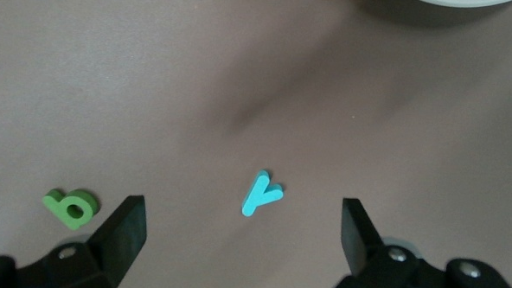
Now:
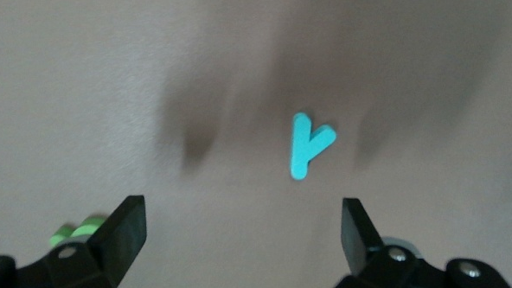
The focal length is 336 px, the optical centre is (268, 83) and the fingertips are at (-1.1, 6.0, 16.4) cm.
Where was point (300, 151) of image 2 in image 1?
[254, 197]
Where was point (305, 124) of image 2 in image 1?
[265, 181]
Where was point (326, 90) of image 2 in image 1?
[288, 162]
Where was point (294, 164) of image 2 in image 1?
[246, 206]
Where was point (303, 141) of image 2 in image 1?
[258, 191]
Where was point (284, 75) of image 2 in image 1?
[262, 142]
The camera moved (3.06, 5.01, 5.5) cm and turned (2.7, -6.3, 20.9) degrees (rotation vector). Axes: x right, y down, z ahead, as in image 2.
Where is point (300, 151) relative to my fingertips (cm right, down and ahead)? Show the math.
Same point in image 1: (254, 197)
Lens distortion: small
Without the rotation = (254, 197) rotated by (-2.7, 6.3, -20.9) degrees = (336, 206)
Disparity in y = 206 - 151 = 55 px
Pixels from centre = 206 - 83 = 123 px
Depth = (focal length * move down - pixels from centre * move ahead) / disparity = (336 * 5.01 - 123 * 5.5) / 55 = (1683.36 - 676.5) / 55 = 1006.86 / 55 = 18.3 cm
Right of the camera = (x - centre x) * depth / focal length = (300 - 268) * 18.3 / 336 = 1.7 cm
Down from the camera = (y - centre y) * depth / focal length = (151 - 83) * 18.3 / 336 = 3.7 cm
From the fingertips = (right, down, depth) - fingertips = (1.7, 3.7, 18.3) - (-1.1, 6.0, 16.4) = (2.8, -2.3, 1.9) cm
Between the fingers? no
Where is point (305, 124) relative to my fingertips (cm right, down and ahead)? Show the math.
Same point in image 1: (265, 181)
Lens distortion: small
Without the rotation = (265, 181) rotated by (-2.7, 6.3, -20.9) degrees = (341, 187)
Disparity in y = 187 - 124 = 63 px
Pixels from centre = 187 - 83 = 104 px
Depth = (focal length * move down - pixels from centre * move ahead) / disparity = (336 * 5.01 - 104 * 5.5) / 63 = (1683.36 - 572) / 63 = 1111.36 / 63 = 17.6 cm
Right of the camera = (x - centre x) * depth / focal length = (305 - 268) * 17.6 / 336 = 1.9 cm
Down from the camera = (y - centre y) * depth / focal length = (124 - 83) * 17.6 / 336 = 2.1 cm
From the fingertips = (right, down, depth) - fingertips = (1.9, 2.1, 17.6) - (-1.1, 6.0, 16.4) = (3.0, -3.9, 1.2) cm
Between the fingers? no
